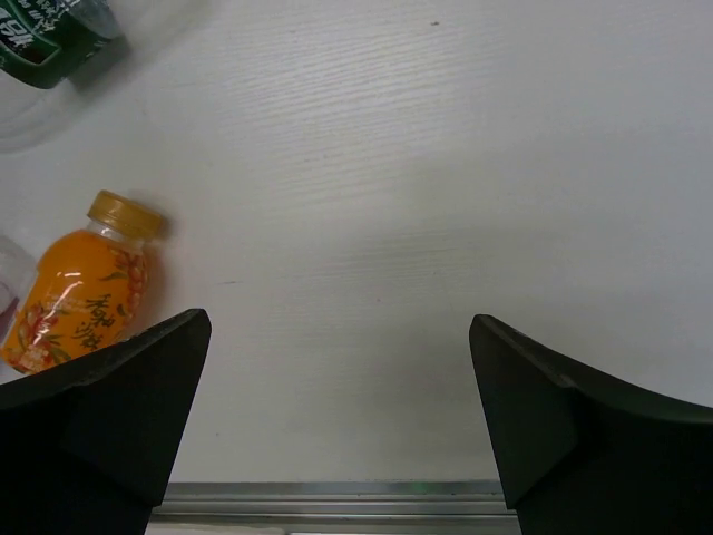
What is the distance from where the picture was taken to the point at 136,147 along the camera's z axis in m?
0.297

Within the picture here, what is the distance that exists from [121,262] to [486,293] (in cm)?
22.9

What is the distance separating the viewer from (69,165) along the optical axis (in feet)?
1.007

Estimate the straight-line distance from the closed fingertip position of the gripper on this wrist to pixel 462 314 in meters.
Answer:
0.153

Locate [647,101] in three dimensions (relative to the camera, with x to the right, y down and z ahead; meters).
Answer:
(0.164, -0.097, 0.243)

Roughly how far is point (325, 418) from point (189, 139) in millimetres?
214

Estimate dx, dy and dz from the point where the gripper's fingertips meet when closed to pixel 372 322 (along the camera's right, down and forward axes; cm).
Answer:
(1.7, 1.6, 14.4)

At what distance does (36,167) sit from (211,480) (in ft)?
0.879

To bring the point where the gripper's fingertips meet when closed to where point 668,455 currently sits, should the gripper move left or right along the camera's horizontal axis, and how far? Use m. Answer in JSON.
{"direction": "right", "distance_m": 0.046}

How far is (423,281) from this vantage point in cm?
28.3

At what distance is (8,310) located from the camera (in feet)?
1.101

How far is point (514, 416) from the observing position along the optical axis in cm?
10.8

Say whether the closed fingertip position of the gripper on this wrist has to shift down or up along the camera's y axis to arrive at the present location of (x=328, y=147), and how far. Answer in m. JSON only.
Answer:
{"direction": "up", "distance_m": 0.097}

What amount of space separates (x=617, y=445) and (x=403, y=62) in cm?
24.7

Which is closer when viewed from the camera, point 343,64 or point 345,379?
point 343,64

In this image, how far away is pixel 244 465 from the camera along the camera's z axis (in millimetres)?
331

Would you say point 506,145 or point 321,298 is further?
point 321,298

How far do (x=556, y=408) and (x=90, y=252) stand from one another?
268 millimetres

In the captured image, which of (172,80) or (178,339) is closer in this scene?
(178,339)

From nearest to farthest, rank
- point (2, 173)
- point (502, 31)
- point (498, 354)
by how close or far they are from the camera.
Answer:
point (498, 354)
point (502, 31)
point (2, 173)

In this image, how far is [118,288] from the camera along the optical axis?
26.5 centimetres

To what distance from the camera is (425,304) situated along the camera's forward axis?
28.5 cm

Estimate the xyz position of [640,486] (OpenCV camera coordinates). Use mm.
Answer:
(40, 30, 62)

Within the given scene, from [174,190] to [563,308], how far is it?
0.268 m

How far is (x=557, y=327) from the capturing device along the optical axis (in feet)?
0.901

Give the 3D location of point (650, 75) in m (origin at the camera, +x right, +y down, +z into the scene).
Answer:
(0.164, -0.111, 0.241)

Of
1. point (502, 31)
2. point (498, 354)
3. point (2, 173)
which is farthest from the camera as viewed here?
point (2, 173)
